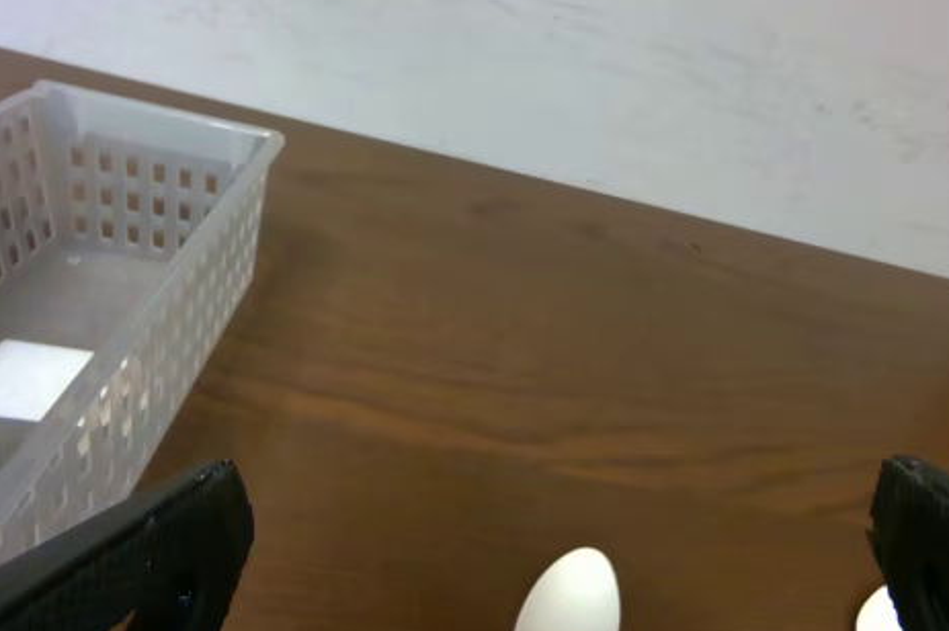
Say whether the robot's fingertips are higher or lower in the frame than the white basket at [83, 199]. lower
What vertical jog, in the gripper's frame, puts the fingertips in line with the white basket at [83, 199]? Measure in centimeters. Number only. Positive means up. -4.3
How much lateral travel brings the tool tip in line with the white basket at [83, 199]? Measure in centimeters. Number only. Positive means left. 25.1
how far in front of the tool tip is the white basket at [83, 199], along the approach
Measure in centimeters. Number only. 26.4
